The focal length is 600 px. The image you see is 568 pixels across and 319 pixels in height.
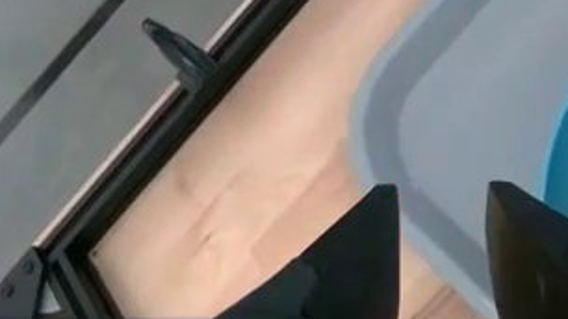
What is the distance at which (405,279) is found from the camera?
1.027 feet

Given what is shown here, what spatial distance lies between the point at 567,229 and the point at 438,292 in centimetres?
23.1

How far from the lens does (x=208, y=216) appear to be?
0.395m

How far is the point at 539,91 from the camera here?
29.8 centimetres

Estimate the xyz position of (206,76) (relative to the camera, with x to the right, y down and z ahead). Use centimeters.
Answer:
(-4.8, -5.4, 40.2)

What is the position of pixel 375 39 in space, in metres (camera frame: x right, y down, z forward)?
(0.057, -0.074, 0.363)

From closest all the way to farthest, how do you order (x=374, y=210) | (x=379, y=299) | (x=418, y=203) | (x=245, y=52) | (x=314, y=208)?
(x=379, y=299), (x=374, y=210), (x=418, y=203), (x=314, y=208), (x=245, y=52)

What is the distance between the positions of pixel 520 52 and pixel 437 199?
92 millimetres

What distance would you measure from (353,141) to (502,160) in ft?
0.271

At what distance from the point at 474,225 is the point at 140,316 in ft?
0.716

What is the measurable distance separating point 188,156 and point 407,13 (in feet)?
0.568

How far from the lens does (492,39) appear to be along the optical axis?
1.049ft

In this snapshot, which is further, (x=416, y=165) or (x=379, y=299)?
(x=416, y=165)

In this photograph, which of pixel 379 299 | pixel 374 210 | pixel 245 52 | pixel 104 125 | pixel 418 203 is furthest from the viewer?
pixel 104 125

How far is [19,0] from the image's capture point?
231.3 centimetres

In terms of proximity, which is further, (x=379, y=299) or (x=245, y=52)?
(x=245, y=52)

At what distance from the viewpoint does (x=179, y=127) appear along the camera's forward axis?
416mm

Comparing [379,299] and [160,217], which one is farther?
[160,217]

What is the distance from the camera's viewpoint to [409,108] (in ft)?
1.109

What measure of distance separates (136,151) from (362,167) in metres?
0.168

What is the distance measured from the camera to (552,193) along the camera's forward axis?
255mm

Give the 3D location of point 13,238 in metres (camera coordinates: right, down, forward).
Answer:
(-0.767, 0.222, 1.929)

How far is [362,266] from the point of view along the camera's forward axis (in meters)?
0.074
